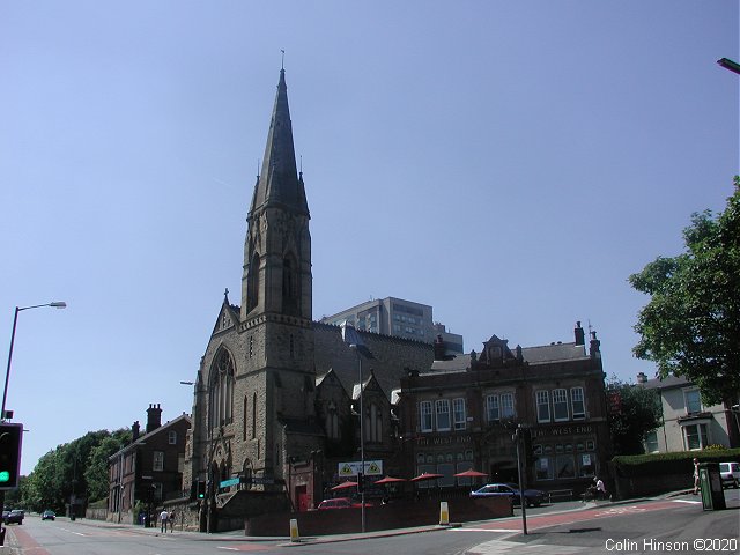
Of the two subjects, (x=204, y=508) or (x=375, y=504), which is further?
(x=204, y=508)

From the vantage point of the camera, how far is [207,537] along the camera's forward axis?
4056 cm

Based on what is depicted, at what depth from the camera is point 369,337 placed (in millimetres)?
71688

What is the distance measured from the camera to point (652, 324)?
30.1 metres

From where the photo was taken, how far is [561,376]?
4856 cm

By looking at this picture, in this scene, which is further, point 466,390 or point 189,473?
point 189,473

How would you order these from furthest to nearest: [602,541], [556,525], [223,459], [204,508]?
[223,459]
[204,508]
[556,525]
[602,541]

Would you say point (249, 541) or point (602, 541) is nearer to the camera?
point (602, 541)

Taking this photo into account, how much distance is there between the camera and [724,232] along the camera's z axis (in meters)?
24.8

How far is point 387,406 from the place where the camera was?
62.4 metres

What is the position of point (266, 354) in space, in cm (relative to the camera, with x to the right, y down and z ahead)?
(-834, 619, 5775)

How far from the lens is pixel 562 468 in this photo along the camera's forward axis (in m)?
46.9

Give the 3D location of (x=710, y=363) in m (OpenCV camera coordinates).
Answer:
(13.96, 3.53, 29.39)

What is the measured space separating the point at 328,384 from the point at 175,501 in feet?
51.3

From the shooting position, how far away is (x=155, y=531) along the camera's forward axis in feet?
166

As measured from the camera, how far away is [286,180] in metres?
65.9

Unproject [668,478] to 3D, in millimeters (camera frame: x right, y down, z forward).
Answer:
(17669, 11859, 42375)

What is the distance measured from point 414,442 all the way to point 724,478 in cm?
2080

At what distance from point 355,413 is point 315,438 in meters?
6.81

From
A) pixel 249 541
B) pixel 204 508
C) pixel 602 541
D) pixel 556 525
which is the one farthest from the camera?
pixel 204 508

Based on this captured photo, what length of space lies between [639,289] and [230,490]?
37.3 m

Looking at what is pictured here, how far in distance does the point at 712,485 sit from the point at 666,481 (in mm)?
20245

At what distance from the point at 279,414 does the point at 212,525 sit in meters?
12.3
